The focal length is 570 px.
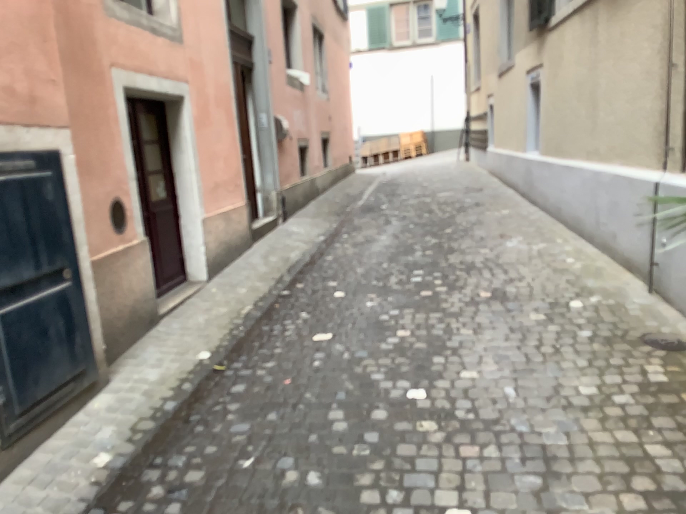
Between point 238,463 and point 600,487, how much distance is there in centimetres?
148

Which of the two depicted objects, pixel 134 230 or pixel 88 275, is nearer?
pixel 88 275

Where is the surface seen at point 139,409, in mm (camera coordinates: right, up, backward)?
(-1054, -812, -3016)

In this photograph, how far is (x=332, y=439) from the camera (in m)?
2.62

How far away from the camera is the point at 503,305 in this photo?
4086 millimetres

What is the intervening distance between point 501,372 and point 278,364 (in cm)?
131

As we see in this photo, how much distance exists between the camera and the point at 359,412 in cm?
283

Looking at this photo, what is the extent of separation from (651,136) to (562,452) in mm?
2675

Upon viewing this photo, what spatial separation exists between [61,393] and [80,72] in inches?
72.4

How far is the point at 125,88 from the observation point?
409 centimetres

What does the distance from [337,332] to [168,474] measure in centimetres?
166

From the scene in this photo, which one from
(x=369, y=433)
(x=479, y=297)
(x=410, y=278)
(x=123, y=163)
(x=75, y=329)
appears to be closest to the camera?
(x=369, y=433)

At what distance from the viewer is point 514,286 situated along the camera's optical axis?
4.45 meters

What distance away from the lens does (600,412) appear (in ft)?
8.65

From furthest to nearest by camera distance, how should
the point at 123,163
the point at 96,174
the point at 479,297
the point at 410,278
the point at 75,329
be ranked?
the point at 410,278, the point at 479,297, the point at 123,163, the point at 96,174, the point at 75,329

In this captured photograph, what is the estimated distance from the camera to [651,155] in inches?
159

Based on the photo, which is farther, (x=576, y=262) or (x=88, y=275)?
(x=576, y=262)

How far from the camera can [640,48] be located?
420cm

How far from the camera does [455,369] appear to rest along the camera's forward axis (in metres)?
3.19

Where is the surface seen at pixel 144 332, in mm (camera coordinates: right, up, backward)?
(-1372, -533, -4035)

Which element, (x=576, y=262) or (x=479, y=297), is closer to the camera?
(x=479, y=297)

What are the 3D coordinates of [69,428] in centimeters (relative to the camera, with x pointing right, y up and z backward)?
(-133, -85, -282)

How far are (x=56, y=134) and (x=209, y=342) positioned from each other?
167 cm
